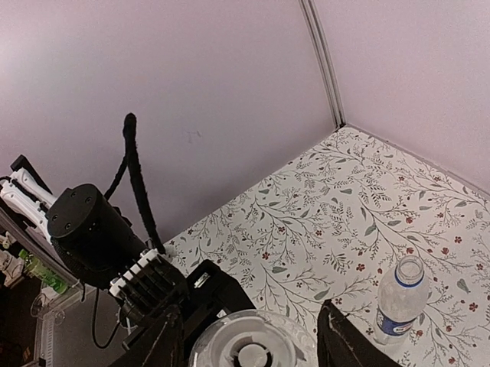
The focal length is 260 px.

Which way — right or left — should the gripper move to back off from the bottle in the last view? Left.
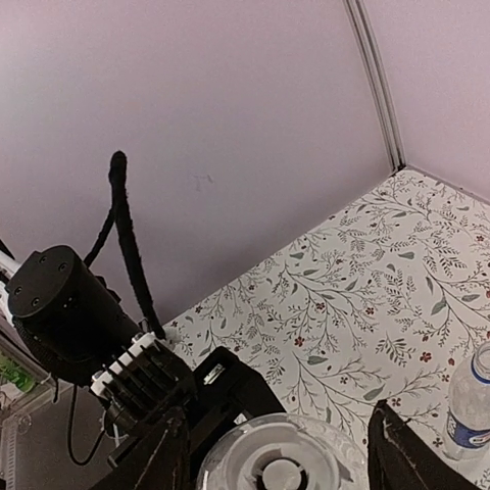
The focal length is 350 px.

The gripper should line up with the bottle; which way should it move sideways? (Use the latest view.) Right.
